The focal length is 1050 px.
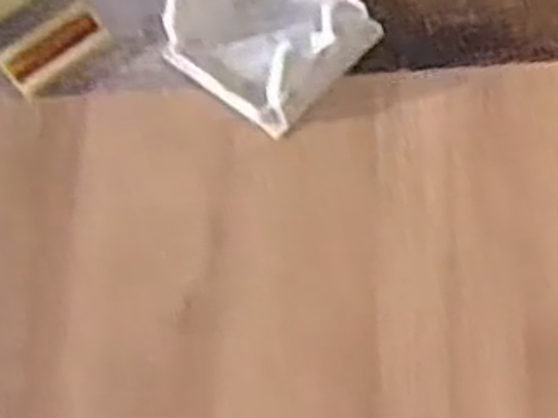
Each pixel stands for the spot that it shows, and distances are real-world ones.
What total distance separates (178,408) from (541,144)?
0.891 feet

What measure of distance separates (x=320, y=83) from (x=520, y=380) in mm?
223

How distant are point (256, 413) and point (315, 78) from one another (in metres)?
0.207

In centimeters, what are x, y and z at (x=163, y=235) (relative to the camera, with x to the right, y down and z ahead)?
(-6.9, 1.7, 67.1)

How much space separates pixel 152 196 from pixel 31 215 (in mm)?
74

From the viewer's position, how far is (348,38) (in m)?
0.672

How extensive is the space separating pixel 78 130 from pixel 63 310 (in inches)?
4.73

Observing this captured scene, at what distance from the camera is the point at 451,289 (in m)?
0.619

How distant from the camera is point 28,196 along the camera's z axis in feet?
2.284

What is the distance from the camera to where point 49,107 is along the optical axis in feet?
2.363

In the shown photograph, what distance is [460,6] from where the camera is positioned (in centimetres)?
71.7

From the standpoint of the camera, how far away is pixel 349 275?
25.24 inches

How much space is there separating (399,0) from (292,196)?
0.530 feet

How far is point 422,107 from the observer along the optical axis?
677 mm

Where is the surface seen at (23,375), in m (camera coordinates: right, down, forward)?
(-0.145, 0.097, 0.644)

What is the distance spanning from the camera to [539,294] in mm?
607

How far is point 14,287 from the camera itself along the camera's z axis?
0.669m

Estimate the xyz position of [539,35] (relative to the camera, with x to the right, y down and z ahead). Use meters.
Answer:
(0.175, -0.118, 0.695)
